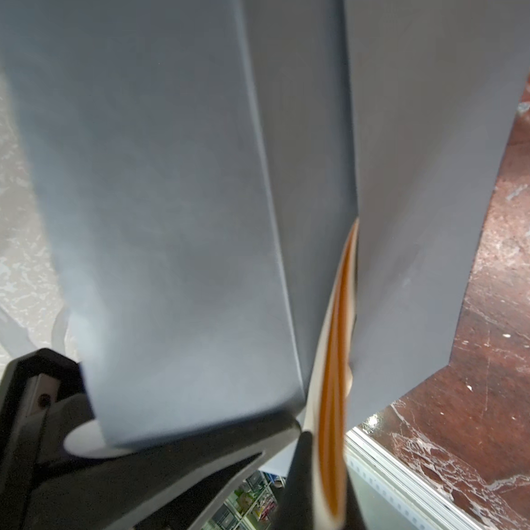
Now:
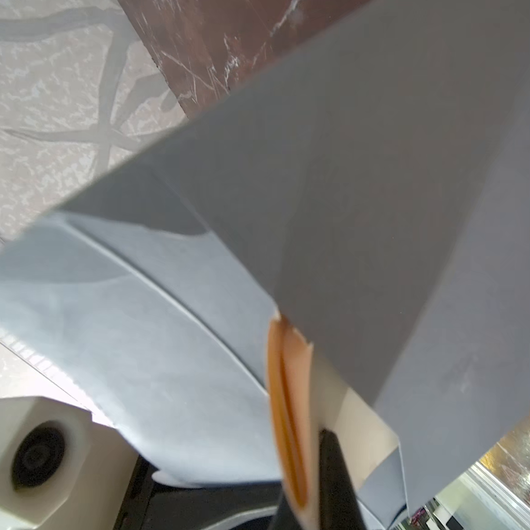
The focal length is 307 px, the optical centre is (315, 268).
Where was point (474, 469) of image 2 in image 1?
[360, 444]
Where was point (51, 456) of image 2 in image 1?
moved
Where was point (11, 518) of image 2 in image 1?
out of view
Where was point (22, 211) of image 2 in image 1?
out of view
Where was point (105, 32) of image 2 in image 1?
out of view
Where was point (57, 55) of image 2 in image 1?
out of view
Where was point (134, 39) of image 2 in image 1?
out of view
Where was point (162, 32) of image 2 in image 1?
out of view
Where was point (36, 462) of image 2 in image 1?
moved
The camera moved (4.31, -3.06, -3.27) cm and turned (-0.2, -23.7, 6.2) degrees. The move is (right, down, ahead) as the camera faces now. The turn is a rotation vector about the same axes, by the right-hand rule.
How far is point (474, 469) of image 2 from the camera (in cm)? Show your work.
Match in image 1: (360, 444)
Lens distortion: small, but non-square pixels can throw off triangulation
Estimated depth ≈ 36.9 cm
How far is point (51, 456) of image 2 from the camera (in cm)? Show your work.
Match in image 1: it moved, so can't triangulate
Estimated depth ≈ 11.2 cm
